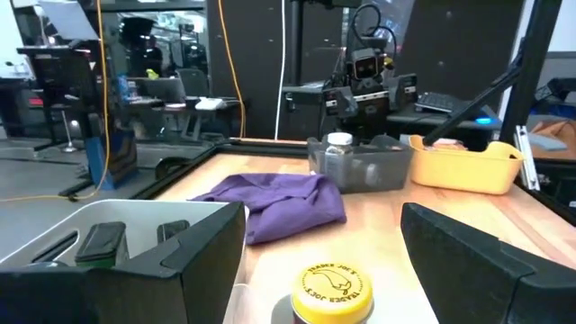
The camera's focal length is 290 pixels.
> Say whether pixel x=44, y=157 sits closer to the lens than pixel x=73, y=196 does. Write 1 for yes and 0 for no.
0
> Pixel x=481, y=63 vs pixel x=191, y=51: is the first one farther from the camera? Write 1 for yes and 0 for no.
0
> From the viewpoint of this shot, is pixel x=469, y=32 under 3.7 metres away? Write 1 for yes and 0 for no.
1
> I want to know how far pixel x=136, y=16 is from the camera.
Pixel x=136, y=16 sits about 3.35 metres away.
> Distance of pixel x=427, y=286 from the lens?
0.09 metres, roughly.
> Pixel x=136, y=16 from pixel x=44, y=157, distance?
Estimated: 1.94 metres.
